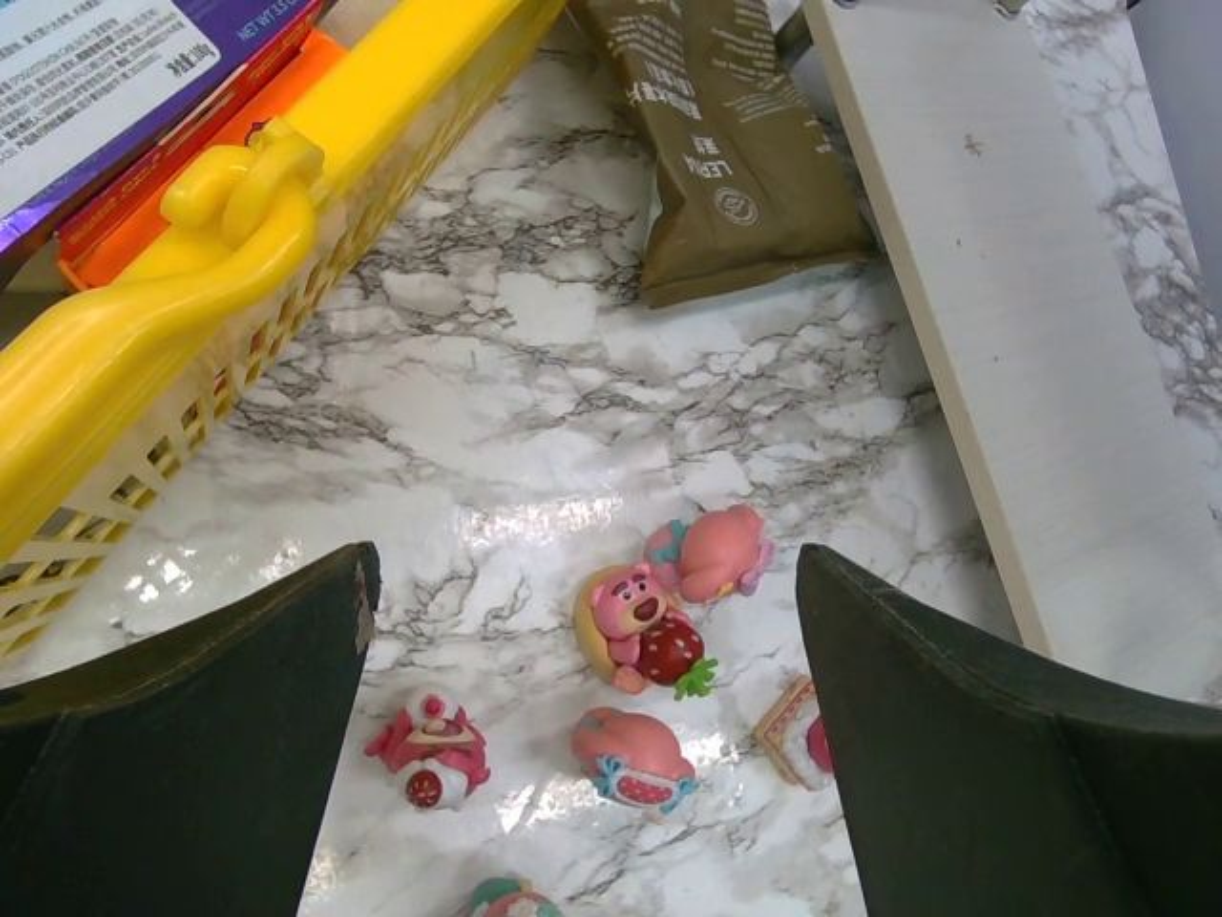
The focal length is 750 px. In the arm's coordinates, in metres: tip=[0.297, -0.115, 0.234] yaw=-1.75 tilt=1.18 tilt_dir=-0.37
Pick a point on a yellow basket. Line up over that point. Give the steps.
Yellow basket: at (121, 381)
Spot straight below the gripper: (408, 623)
Gap right in the picture: about -0.080 m
Gap up in the picture: about 0.019 m
Picture right, in the arm's axes = (cos(yaw), sin(yaw)) = (cos(-1.75), sin(-1.75)) = (-0.178, -0.984)
Picture up, in the arm's axes = (-sin(yaw), cos(yaw)) = (0.984, -0.178)
Move = gap right * picture right + gap up * picture up = -0.080 * (-0.178, -0.984) + 0.019 * (0.984, -0.178) = (0.033, 0.075) m
New position = tip + move = (0.297, -0.115) + (0.033, 0.075) = (0.330, -0.040) m
Length of the move = sqrt(0.033^2 + 0.075^2) = 0.082 m
Lined up already (within 0.02 m)? 0.082 >= 0.02, so no
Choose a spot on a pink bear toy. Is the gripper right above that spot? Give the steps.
Pink bear toy: at (711, 558)
Spot straight below the gripper: (408, 623)
Gap right in the picture: about 0.130 m
Gap up in the picture: about 0.031 m
Picture right, in the arm's axes = (cos(yaw), sin(yaw)) = (cos(-1.75), sin(-1.75)) = (-0.178, -0.984)
Picture up, in the arm's axes = (-sin(yaw), cos(yaw)) = (0.984, -0.178)
Move = gap right * picture right + gap up * picture up = 0.130 * (-0.178, -0.984) + 0.031 * (0.984, -0.178) = (0.007, -0.133) m
New position = tip + move = (0.297, -0.115) + (0.007, -0.133) = (0.304, -0.248) m
Length of the move = sqrt(0.007^2 + (-0.133)^2) = 0.133 m
Lined up (within 0.02 m)? 0.133 >= 0.02, so no
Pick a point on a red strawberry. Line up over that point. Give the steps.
Red strawberry: at (673, 648)
Spot straight below the gripper: (408, 623)
Gap right in the picture: about 0.109 m
Gap up in the picture: about -0.012 m
Picture right, in the arm's axes = (cos(yaw), sin(yaw)) = (cos(-1.75), sin(-1.75)) = (-0.178, -0.984)
Picture up, in the arm's axes = (-sin(yaw), cos(yaw)) = (0.984, -0.178)
Move = gap right * picture right + gap up * picture up = 0.109 * (-0.178, -0.984) + (-0.012) * (0.984, -0.178) = (-0.031, -0.105) m
New position = tip + move = (0.297, -0.115) + (-0.031, -0.105) = (0.266, -0.220) m
Length of the move = sqrt((-0.031)^2 + (-0.105)^2) = 0.109 m
Lined up already (within 0.02 m)? 0.109 >= 0.02, so no
